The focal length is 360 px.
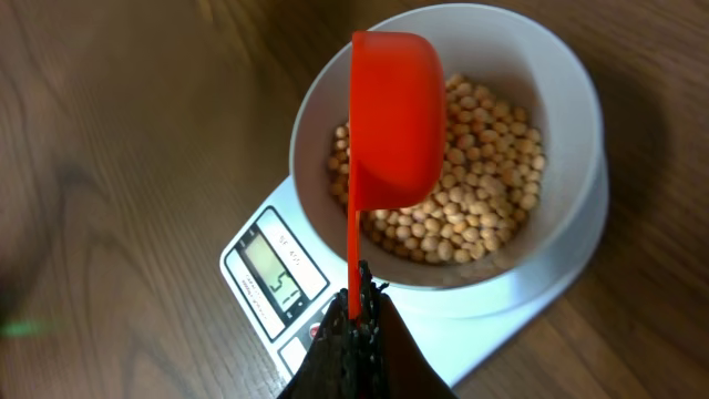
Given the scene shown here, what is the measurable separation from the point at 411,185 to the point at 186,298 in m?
0.228

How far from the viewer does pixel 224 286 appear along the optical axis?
260 mm

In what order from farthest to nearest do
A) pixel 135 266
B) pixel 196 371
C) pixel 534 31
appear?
pixel 135 266, pixel 196 371, pixel 534 31

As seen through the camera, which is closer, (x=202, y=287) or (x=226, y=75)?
(x=202, y=287)

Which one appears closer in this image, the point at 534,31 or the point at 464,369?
the point at 534,31

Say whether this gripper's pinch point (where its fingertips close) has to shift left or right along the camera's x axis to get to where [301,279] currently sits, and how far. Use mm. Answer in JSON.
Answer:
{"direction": "left", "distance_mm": 29}

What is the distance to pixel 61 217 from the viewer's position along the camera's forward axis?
350 mm

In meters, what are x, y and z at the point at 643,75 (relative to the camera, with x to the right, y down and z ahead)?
(0.160, -0.067, 0.195)

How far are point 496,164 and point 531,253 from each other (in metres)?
0.060

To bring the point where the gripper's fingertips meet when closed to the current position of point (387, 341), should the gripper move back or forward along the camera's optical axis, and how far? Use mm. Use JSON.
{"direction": "back", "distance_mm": 27}

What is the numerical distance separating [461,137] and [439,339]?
10.0 cm

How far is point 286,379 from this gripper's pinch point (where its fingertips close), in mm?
142

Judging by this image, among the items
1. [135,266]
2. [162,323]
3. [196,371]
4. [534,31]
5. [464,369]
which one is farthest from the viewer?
[135,266]

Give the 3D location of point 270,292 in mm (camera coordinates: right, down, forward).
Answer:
(-50, 59, 226)

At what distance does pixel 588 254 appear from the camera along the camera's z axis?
163mm

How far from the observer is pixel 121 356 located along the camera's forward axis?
0.280 meters

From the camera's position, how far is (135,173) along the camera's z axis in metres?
0.326

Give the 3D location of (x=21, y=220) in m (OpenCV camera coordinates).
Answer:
(-0.345, 0.024, 0.373)

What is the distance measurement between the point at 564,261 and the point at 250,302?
0.179 m

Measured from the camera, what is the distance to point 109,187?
334 mm

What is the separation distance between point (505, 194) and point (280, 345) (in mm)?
154

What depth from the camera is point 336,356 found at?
0.228 ft

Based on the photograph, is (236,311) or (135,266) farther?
(135,266)

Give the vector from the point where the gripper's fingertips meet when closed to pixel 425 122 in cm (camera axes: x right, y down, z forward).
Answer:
(2.3, -5.7, 1.3)

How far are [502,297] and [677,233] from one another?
95mm

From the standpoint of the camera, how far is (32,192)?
1.243 ft

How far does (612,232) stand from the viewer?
18.2 cm
